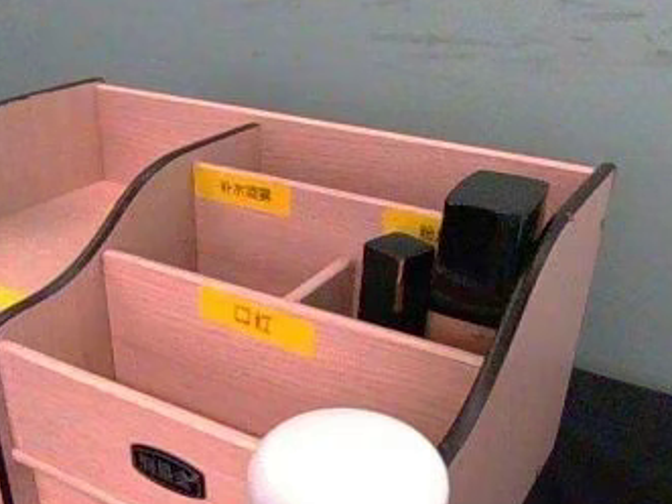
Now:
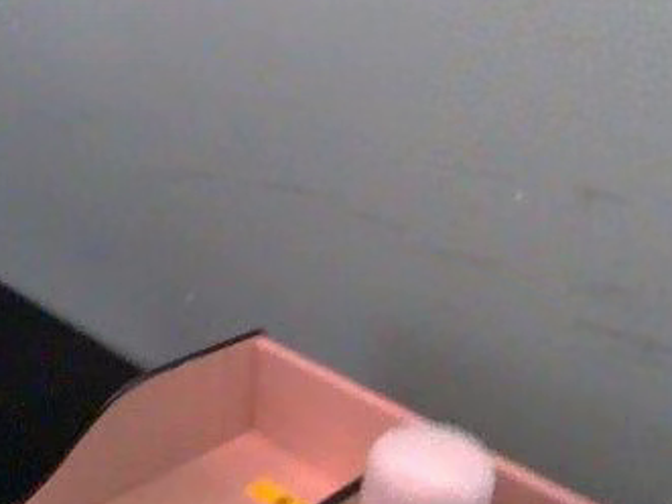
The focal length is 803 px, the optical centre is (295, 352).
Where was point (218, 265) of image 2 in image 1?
[53, 75]
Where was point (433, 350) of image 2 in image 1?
[257, 100]
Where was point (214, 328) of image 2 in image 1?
hidden
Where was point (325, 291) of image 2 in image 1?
[156, 72]
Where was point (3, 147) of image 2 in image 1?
out of view
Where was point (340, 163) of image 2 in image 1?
out of view
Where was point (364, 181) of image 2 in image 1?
out of view
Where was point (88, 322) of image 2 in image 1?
out of view
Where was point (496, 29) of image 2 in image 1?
out of view
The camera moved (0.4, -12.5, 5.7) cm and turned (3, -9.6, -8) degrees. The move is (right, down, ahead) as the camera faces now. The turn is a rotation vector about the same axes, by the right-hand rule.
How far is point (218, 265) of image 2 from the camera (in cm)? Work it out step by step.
In image 1: (53, 75)
Lens distortion: small
Corrected for the turn = (53, 75) rotated by (-3, 9.6, 8) degrees = (232, 109)
Disparity in y = 109 − 265 = -156 px
Pixels from centre = 109 − 352 = -243 px
Depth = (focal length × move down − pixels from centre × move ahead) ÷ disparity = (803 × (-12.5) − (-243) × 5.7) ÷ (-156) = (-10037.5 − (-1385.1)) ÷ (-156) = -8652.4 ÷ (-156) = 55.5 cm
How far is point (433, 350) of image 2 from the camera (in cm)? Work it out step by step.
In image 1: (257, 100)
Lens distortion: small
Corrected for the turn = (257, 100) rotated by (-3, 9.6, 8) degrees = (424, 150)
Disparity in y = 150 − 350 = -200 px
Pixels from centre = 150 − 352 = -202 px
Depth = (focal length × move down − pixels from centre × move ahead) ÷ disparity = (803 × (-12.5) − (-202) × 5.7) ÷ (-200) = (-10037.5 − (-1151.4)) ÷ (-200) = -8886.1 ÷ (-200) = 44.4 cm
